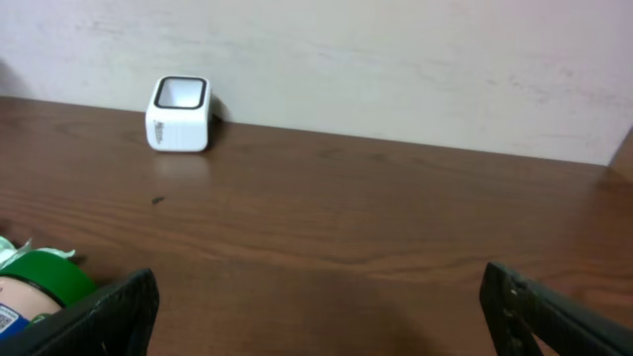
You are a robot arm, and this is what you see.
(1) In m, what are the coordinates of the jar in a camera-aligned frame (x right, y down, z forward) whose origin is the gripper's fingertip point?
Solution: (-0.176, 0.035, 0.113)
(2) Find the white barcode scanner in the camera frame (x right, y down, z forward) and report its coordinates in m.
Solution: (-0.200, -0.090, 0.467)
